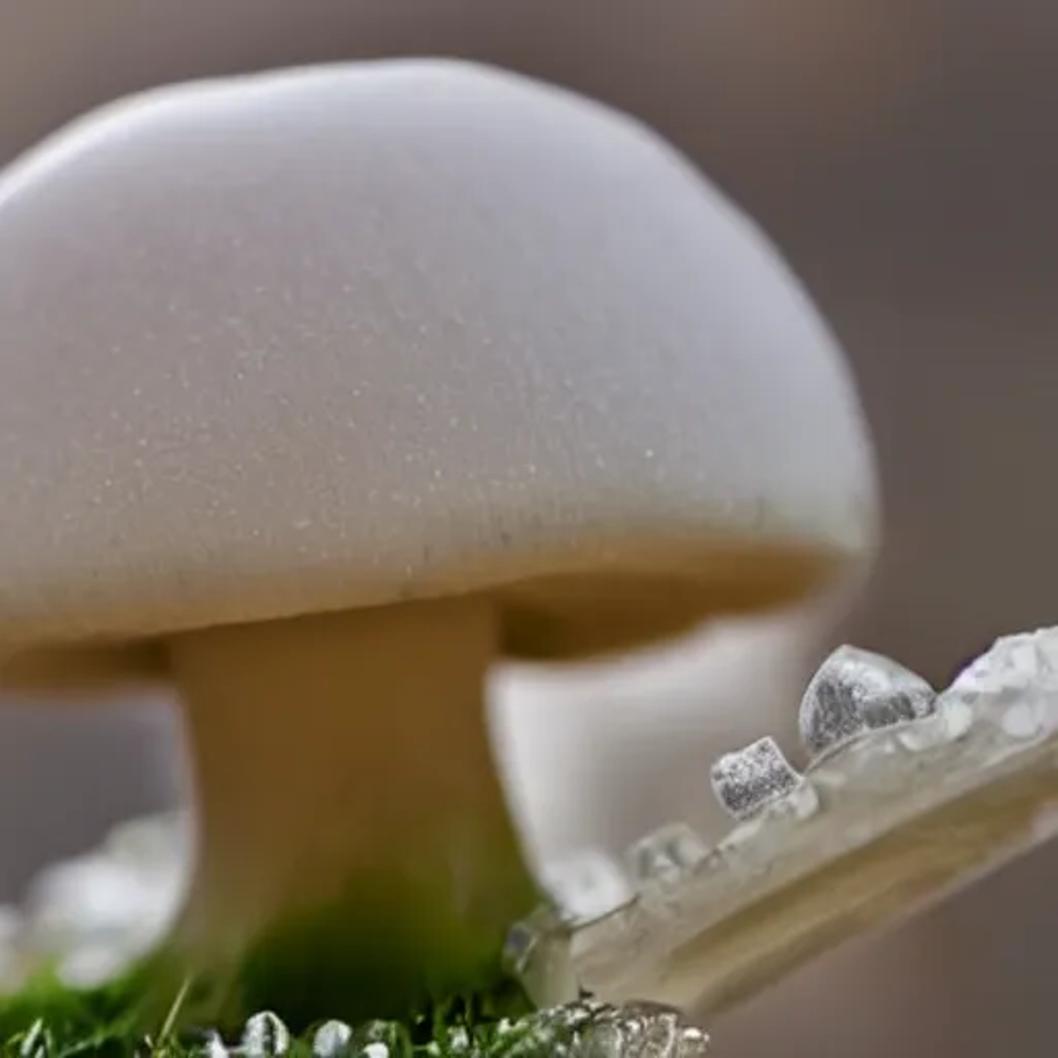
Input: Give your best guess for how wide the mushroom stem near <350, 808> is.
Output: 0.020 m
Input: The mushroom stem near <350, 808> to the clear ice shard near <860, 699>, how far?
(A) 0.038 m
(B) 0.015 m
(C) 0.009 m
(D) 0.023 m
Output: A
